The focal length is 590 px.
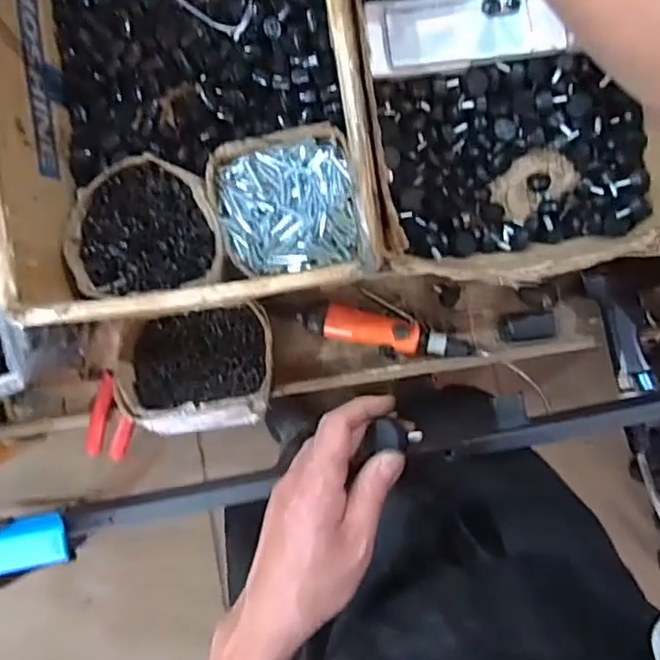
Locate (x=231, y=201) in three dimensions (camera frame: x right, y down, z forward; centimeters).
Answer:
(-10.6, -14.1, 63.9)

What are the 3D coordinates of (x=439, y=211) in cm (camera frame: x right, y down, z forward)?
(13.0, -14.1, 67.8)

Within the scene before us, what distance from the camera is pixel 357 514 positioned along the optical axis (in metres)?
0.426

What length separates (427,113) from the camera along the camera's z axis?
2.118 ft

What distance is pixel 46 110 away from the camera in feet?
2.088

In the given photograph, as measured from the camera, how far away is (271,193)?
642mm

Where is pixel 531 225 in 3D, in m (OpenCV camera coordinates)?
(0.237, -0.122, 0.669)

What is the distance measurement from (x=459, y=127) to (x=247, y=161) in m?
0.244

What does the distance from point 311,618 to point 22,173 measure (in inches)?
18.52

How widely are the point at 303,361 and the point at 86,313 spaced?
0.908 ft

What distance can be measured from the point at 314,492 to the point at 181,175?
14.98 inches

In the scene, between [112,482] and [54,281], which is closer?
[54,281]

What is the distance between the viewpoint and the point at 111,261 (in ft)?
2.142

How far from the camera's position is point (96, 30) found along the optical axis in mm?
664

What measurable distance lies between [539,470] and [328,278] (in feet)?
1.287

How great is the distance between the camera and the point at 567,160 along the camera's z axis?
67.7 centimetres

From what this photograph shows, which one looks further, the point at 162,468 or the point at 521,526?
the point at 162,468

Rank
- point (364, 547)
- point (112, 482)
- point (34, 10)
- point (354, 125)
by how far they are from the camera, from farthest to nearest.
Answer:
point (112, 482)
point (34, 10)
point (354, 125)
point (364, 547)

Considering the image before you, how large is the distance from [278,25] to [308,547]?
53.8 cm

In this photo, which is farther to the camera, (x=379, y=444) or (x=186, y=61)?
(x=186, y=61)

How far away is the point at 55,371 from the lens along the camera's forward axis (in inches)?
30.32

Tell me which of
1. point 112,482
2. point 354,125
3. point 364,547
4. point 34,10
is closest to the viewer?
point 364,547

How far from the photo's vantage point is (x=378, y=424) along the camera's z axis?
1.480 feet
